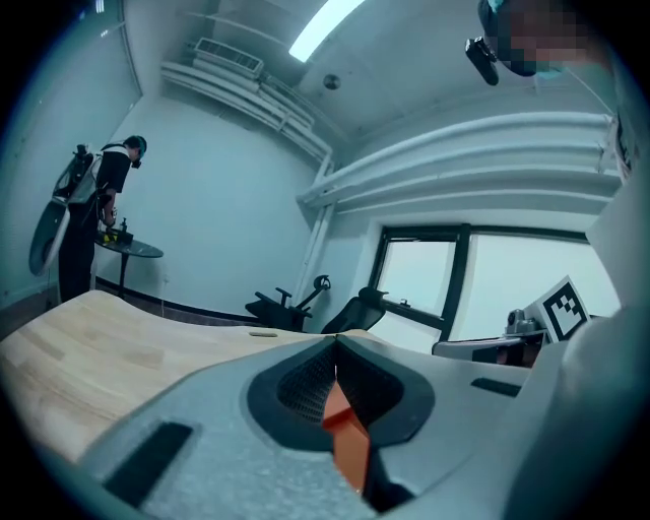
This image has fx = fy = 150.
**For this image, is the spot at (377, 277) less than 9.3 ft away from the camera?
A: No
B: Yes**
B: Yes

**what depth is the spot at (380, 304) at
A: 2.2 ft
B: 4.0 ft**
B: 4.0 ft

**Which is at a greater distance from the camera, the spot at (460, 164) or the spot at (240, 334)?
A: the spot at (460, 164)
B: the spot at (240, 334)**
A: the spot at (460, 164)

